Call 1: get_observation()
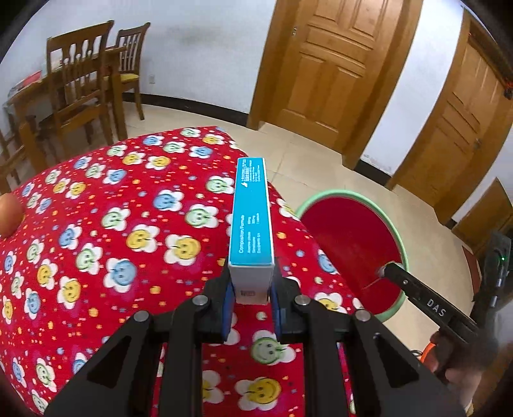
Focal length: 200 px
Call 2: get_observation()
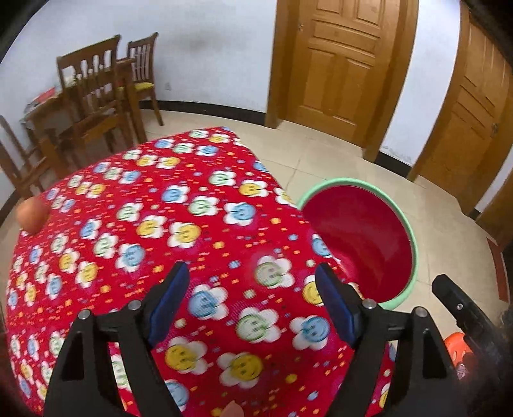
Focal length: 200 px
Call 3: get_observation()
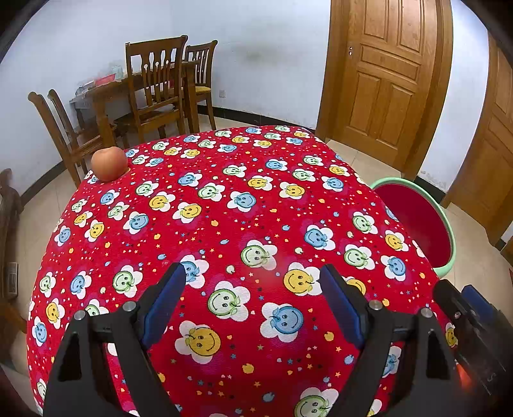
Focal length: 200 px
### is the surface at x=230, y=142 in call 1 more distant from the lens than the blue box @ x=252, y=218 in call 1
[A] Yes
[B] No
A

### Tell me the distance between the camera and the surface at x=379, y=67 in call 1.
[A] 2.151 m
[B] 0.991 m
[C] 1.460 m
B

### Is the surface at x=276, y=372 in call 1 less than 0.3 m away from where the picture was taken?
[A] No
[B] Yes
B

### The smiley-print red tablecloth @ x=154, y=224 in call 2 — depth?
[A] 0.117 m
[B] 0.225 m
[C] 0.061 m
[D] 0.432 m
B

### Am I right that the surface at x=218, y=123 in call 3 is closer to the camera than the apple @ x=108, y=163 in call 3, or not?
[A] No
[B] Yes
A

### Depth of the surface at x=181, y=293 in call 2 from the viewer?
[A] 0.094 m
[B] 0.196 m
A

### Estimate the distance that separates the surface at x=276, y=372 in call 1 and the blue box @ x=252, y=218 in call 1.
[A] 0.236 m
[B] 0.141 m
B

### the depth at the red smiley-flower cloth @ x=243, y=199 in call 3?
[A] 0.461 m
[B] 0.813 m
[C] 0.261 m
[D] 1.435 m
C

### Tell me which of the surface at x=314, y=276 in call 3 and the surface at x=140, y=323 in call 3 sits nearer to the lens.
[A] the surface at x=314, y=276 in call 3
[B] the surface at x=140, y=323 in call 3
B

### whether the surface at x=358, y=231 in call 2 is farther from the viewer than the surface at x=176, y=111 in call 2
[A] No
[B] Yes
A

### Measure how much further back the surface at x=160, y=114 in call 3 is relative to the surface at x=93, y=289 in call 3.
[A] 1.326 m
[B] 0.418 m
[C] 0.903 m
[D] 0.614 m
C

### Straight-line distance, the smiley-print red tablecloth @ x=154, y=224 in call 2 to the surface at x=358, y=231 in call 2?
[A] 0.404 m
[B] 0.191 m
A

